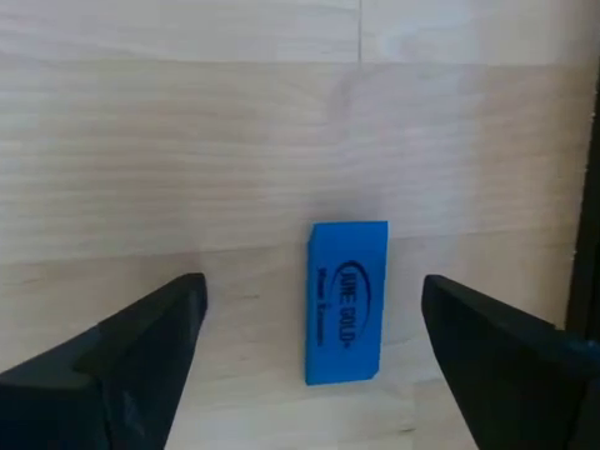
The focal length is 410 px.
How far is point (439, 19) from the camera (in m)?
0.102
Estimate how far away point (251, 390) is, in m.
0.114
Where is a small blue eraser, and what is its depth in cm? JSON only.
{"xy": [348, 245], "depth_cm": 10.4}
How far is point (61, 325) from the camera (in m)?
0.099
